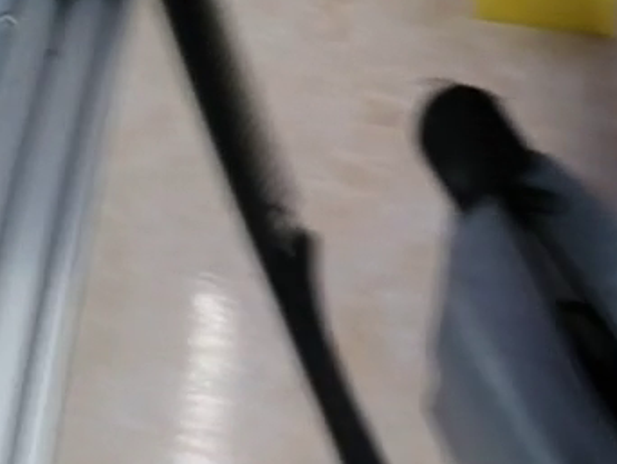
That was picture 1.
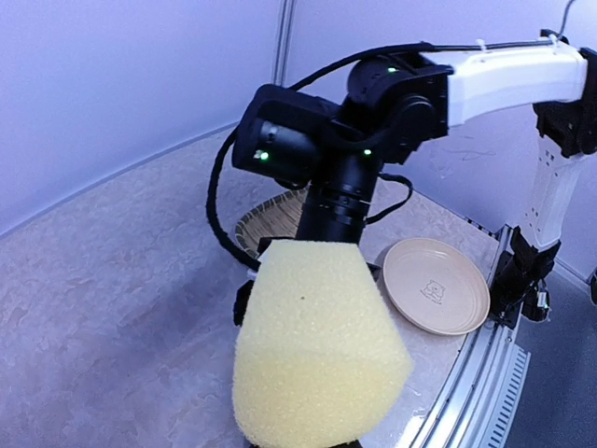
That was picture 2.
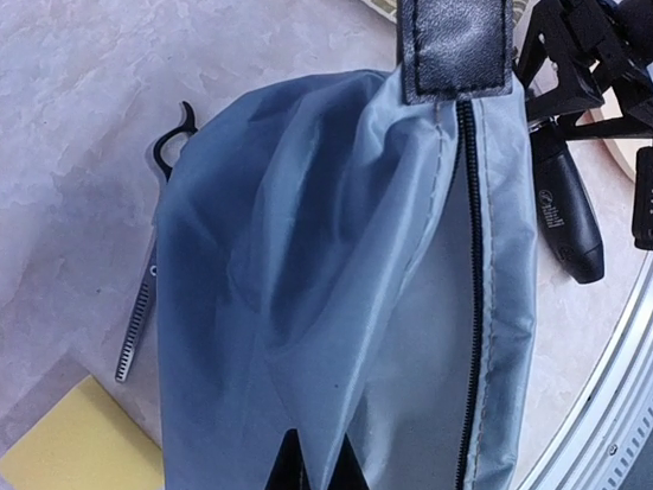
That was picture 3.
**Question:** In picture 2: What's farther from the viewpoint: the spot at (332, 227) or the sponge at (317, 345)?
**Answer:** The spot at (332, 227)

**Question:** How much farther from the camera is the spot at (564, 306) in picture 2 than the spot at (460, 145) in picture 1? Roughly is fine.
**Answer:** 226 mm

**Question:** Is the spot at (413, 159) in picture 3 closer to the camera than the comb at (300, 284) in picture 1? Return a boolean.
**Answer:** True

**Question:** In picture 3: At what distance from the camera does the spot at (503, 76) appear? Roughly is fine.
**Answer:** About 87 mm

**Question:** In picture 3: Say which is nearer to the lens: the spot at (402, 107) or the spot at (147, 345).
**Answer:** The spot at (402, 107)

